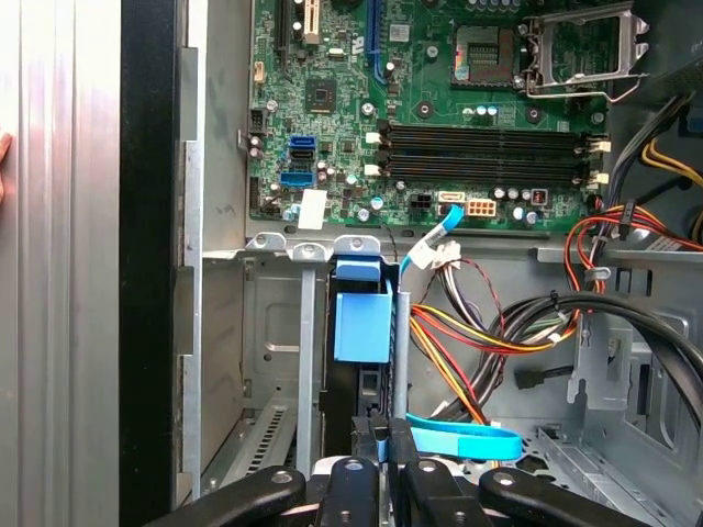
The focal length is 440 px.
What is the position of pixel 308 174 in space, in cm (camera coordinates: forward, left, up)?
(29.5, 3.0, 6.5)

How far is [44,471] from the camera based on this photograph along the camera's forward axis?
0.34m

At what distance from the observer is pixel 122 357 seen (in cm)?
14.9

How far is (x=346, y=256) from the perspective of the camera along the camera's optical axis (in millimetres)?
165

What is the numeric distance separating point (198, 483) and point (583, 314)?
0.23 meters

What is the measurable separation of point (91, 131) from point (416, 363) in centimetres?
29.7

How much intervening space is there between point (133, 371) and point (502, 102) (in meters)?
0.27

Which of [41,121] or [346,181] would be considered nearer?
[346,181]

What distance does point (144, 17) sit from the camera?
0.464 feet

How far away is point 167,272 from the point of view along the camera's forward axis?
0.15 metres

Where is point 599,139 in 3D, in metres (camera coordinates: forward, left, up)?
(0.278, -0.160, 0.084)

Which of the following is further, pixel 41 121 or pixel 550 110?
pixel 41 121

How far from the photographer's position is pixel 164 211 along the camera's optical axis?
146mm

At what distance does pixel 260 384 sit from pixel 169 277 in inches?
7.58

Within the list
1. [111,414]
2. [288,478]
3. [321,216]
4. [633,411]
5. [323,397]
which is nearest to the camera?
[288,478]

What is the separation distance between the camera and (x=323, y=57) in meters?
0.29

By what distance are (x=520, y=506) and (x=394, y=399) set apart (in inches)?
3.12

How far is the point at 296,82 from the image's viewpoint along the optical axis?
294mm

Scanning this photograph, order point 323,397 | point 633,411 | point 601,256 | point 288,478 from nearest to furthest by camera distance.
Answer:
point 288,478 < point 323,397 < point 601,256 < point 633,411

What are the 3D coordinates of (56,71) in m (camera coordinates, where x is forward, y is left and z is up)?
(0.316, 0.217, 0.145)

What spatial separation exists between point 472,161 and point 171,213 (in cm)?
21.0

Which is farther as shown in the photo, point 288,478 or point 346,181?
point 346,181

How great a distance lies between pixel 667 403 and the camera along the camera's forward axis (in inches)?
11.39
